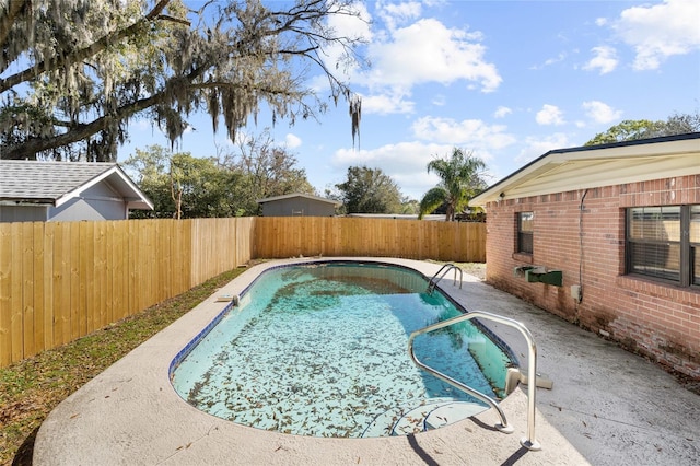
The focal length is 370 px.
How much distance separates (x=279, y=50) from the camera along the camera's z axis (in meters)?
12.3

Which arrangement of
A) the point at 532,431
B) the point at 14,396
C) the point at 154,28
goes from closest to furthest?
the point at 532,431, the point at 14,396, the point at 154,28

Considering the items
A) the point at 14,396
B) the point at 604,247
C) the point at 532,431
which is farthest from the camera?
the point at 604,247

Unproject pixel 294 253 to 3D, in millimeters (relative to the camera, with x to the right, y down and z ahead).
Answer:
(-2300, 843, 15492)

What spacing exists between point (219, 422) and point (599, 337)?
16.4 ft

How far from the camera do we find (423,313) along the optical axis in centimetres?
756

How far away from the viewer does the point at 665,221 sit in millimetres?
4254

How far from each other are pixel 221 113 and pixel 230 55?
1787 mm

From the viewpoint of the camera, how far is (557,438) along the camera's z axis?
2.70 metres

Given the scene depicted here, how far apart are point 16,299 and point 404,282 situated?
28.4 feet

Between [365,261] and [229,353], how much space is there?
897 cm

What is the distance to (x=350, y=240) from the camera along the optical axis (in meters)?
15.8

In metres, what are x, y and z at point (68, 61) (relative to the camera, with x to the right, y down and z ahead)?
(-6.56, -3.99, 8.66)

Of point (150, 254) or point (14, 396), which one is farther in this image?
point (150, 254)

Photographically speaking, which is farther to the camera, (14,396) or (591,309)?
(591,309)

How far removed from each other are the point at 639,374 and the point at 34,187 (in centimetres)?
1086

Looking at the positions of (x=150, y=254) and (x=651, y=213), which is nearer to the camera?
(x=651, y=213)

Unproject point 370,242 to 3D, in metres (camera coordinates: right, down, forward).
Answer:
(0.86, 0.39, 15.73)

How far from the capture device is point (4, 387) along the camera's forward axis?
138 inches

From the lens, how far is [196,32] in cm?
1052

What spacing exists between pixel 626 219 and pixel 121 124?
14390 mm

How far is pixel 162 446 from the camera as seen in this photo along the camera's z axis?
2.62 m

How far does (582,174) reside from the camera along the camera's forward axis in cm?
563
